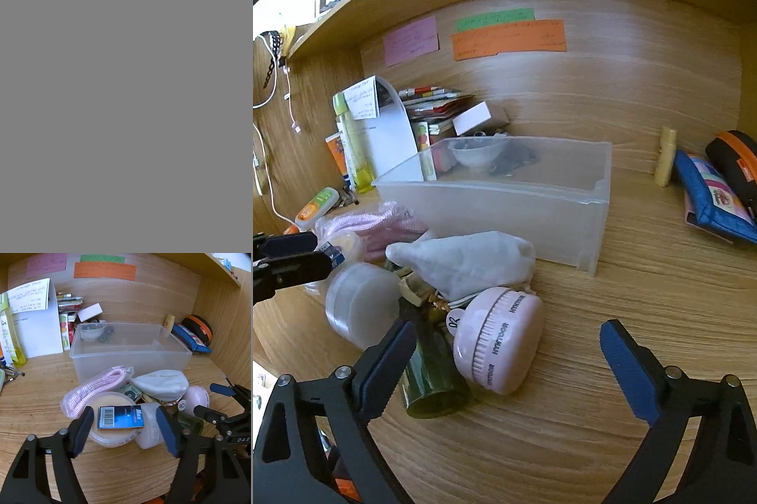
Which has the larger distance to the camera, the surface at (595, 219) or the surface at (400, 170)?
surface at (400, 170)
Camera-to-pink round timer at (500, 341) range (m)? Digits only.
0.110
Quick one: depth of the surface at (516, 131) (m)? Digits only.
0.408
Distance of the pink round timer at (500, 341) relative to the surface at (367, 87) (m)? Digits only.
0.388
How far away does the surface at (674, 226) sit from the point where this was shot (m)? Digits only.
0.250
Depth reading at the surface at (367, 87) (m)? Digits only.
0.256
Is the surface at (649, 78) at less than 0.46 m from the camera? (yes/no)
Yes.
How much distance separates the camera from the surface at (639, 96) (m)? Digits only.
0.283
